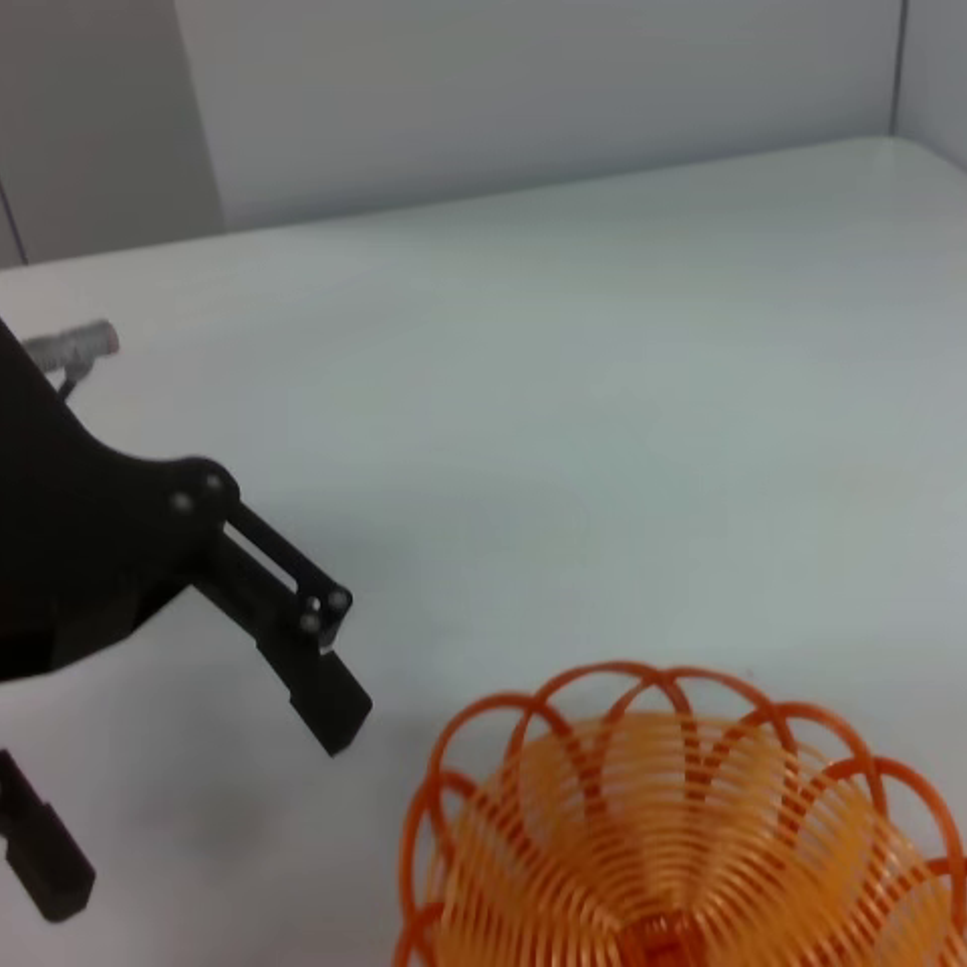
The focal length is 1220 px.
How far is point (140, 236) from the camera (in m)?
1.001
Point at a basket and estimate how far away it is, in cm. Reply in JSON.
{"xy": [520, 734], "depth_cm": 30.2}
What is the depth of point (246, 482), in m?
0.465
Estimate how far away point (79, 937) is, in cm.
30.4
